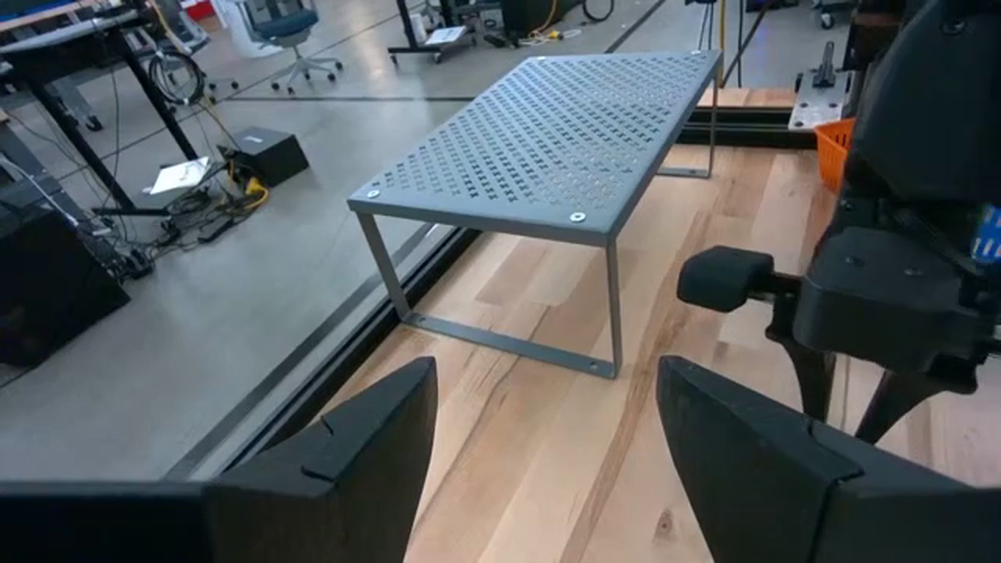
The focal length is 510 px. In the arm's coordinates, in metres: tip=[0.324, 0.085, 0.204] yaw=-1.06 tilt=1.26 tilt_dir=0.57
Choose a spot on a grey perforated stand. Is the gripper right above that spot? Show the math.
Grey perforated stand: pixel (537, 166)
Spot straight below the gripper: below the image
Offset right in the image ≈ -0.003 m
Offset up in the image ≈ 0.275 m
Image right, in the arm's axes = (cos(yaw), sin(yaw)) = (cos(-1.06), sin(-1.06)) = (0.489, -0.872)
Image up, in the arm's axes = (-sin(yaw), cos(yaw)) = (0.872, 0.489)
Move = offset right × image right + offset up × image up = -0.003 × (0.489, -0.872) + 0.275 × (0.872, 0.489) = (0.238, 0.137) m
Goal = tip + move = (0.324, 0.085) + (0.238, 0.137) = (0.562, 0.222) m
Length of the move = √(0.238² + 0.137²) = 0.275 m
Lined up (within 0.02 m)? 0.275 ≥ 0.02, so no
